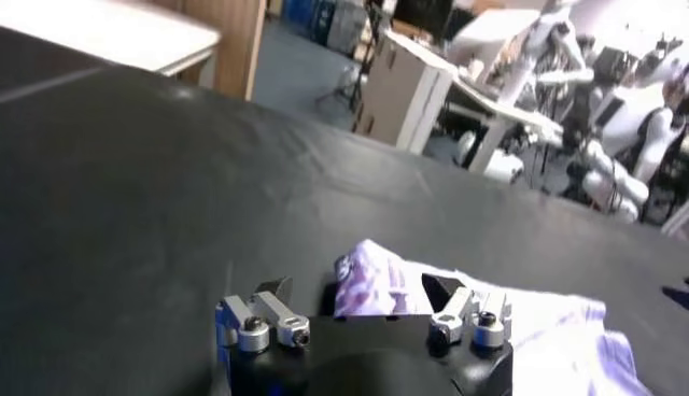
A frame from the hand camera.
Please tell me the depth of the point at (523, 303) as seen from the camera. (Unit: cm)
31.5
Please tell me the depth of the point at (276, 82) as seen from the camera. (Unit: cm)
346.6
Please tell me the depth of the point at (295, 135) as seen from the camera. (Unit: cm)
56.0
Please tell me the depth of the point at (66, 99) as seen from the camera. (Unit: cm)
43.4
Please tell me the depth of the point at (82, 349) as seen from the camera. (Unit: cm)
20.6
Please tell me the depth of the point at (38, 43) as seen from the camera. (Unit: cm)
54.1
